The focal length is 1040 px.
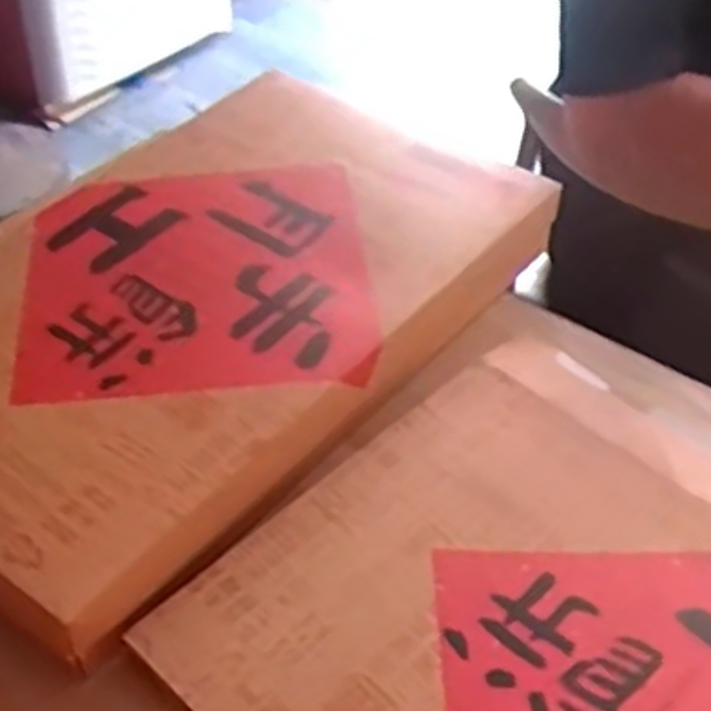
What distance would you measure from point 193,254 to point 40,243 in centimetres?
11.9

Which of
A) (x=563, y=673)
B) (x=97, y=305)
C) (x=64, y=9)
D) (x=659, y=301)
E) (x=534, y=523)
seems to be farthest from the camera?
(x=64, y=9)

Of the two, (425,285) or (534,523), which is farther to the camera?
(425,285)

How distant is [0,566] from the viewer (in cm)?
52.2

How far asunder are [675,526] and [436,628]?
0.159 m

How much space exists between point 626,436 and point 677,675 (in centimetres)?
16.3

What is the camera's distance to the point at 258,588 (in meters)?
0.561

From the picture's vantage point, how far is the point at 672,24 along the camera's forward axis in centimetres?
104.7

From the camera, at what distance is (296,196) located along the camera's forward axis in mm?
770

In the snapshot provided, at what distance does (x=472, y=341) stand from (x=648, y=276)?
0.531m

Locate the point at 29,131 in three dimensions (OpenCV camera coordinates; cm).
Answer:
(-75.1, -51.6, 239.8)

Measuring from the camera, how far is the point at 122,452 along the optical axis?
580mm

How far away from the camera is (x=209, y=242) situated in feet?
2.347

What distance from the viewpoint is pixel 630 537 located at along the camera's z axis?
60.7 centimetres

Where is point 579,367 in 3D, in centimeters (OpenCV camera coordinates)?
(15.1, 0.9, 71.2)

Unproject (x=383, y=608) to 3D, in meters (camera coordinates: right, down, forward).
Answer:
(0.015, 0.138, 0.564)

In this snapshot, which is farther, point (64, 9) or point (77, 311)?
point (64, 9)

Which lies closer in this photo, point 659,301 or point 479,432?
point 479,432

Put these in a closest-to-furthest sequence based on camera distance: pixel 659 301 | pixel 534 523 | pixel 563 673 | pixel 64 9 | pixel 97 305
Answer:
pixel 563 673
pixel 534 523
pixel 97 305
pixel 659 301
pixel 64 9

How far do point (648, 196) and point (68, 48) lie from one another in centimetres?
180.2

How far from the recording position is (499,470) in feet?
2.076

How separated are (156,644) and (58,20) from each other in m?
2.225

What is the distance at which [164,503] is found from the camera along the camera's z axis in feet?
1.822
